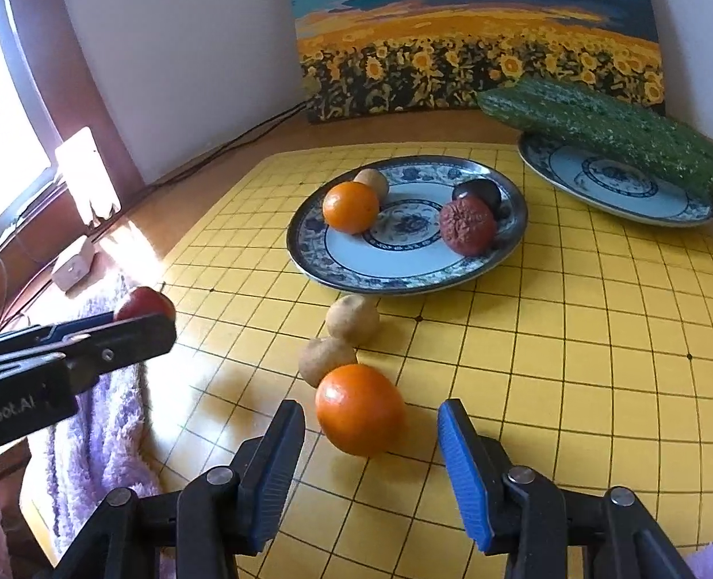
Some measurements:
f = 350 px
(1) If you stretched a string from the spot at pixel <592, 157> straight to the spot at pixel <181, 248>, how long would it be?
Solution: approx 36.2 cm
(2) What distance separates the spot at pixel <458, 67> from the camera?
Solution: Looks like 36.2 cm.
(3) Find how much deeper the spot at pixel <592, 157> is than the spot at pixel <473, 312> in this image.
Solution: Around 7.3 cm, I think.
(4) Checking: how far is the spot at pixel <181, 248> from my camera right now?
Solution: Approximately 28.5 cm.
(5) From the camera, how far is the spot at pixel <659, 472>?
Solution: Roughly 8.4 cm from the viewpoint.
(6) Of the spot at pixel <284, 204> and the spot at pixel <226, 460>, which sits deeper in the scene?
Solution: The spot at pixel <284, 204> is farther.
